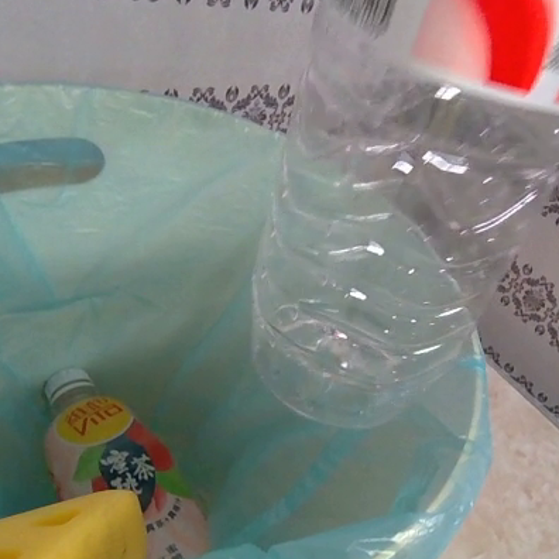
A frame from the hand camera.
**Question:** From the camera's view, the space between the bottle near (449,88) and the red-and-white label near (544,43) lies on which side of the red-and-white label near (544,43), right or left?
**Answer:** Left.

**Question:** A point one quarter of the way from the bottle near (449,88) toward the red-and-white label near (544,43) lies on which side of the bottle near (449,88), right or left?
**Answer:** Right.

